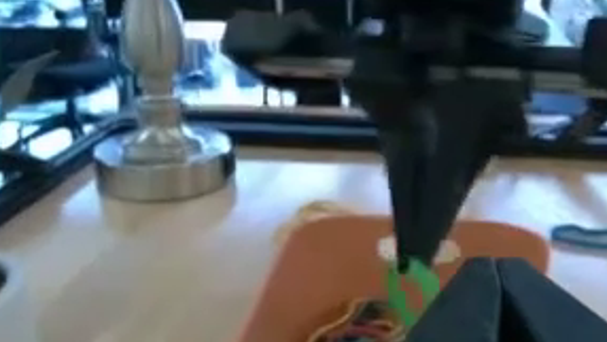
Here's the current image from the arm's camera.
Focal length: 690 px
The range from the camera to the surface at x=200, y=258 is 21 in.
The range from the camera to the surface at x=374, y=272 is 16 in.
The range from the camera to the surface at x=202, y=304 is 19 in.
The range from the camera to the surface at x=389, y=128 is 11 in.
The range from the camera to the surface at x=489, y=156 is 11 in.
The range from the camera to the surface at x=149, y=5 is 25 in.
